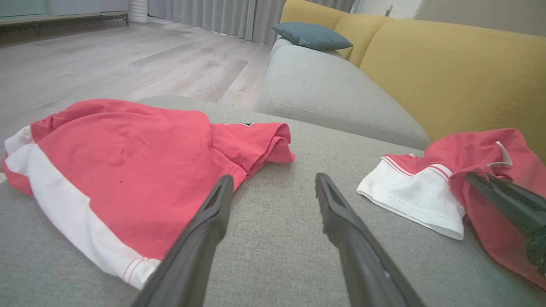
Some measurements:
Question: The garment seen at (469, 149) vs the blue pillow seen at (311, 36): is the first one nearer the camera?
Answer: Yep.

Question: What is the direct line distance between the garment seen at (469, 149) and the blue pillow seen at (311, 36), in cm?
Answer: 148.7 cm.

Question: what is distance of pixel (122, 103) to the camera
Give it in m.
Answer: 0.276 m.

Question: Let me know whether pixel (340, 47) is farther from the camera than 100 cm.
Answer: Yep.

